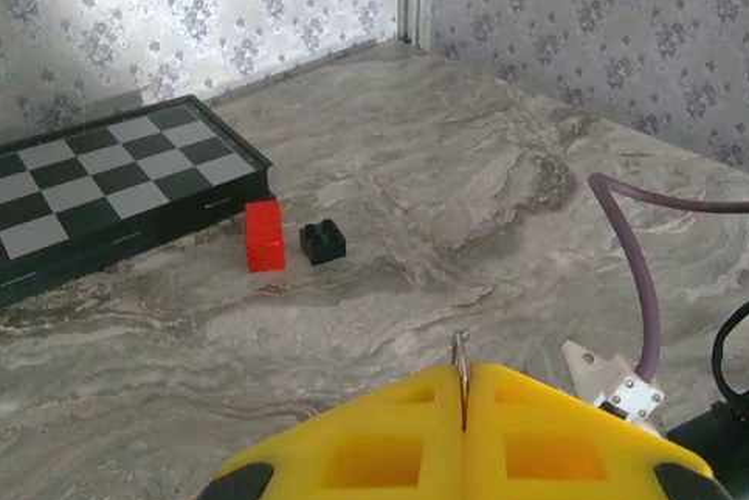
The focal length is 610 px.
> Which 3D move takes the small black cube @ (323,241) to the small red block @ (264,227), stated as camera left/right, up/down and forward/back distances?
Left 48 millimetres; up 13 millimetres; back 8 millimetres.
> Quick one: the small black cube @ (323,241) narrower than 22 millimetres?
No.
